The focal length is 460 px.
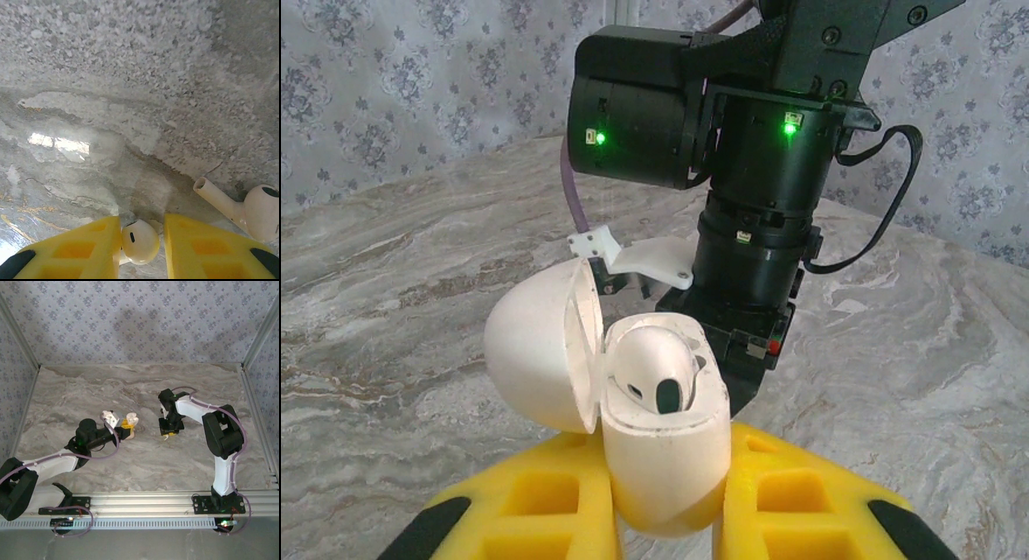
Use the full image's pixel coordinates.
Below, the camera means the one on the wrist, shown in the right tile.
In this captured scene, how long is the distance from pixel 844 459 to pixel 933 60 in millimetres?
523

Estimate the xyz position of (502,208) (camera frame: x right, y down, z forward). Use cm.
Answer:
(-17.5, -8.0, 50.7)

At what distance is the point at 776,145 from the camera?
0.670 feet

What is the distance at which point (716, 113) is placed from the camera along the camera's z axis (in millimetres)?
217

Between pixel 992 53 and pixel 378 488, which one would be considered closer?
pixel 378 488

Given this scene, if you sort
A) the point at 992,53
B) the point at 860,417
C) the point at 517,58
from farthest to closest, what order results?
the point at 517,58 > the point at 992,53 > the point at 860,417

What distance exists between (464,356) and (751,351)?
0.213 m

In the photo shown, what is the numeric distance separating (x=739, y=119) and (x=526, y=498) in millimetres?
186

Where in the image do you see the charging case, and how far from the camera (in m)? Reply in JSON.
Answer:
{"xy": [666, 437], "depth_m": 0.062}

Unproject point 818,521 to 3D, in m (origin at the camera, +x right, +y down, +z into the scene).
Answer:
(0.020, 0.030, 0.057)

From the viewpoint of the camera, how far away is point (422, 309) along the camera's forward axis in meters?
0.362

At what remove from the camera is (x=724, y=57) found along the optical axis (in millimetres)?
192

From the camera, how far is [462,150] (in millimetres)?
621

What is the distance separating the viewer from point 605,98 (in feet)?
0.681

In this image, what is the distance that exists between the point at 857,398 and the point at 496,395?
0.855 feet

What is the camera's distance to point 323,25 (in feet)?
1.434

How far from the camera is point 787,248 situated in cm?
23.0

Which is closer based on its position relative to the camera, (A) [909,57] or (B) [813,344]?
(B) [813,344]
